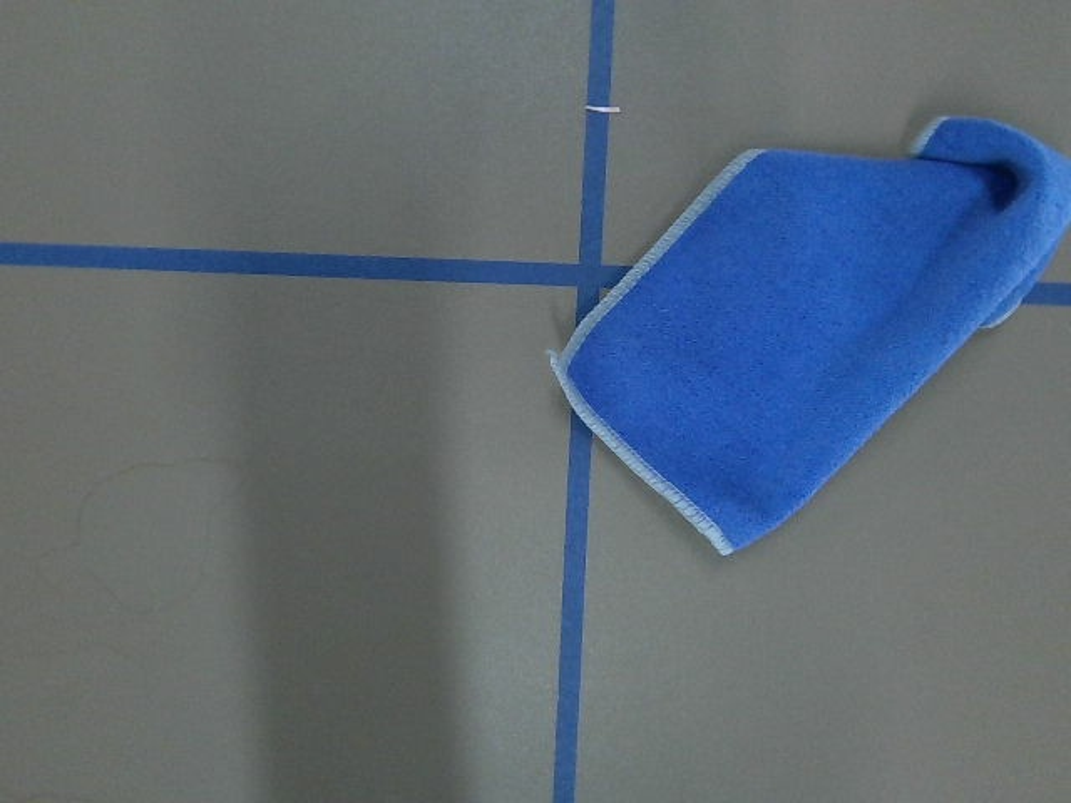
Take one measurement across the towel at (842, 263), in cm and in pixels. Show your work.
Physical size ~ 20.3 cm
Endpoints: (626, 463), (996, 122)
Size in the image = sqrt((996 - 626)**2 + (463 - 122)**2) = 503 px
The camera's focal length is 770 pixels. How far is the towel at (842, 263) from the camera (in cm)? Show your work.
Distance from the camera = focal length * physical size / size in the image = 770 * 20.3 / 503 = 31.1 cm
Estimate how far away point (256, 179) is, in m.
0.345
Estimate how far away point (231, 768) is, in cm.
36.3
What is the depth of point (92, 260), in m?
0.347
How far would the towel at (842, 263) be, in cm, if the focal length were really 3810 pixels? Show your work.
Distance from the camera = focal length * physical size / size in the image = 3810 * 20.3 / 503 = 153.8 cm
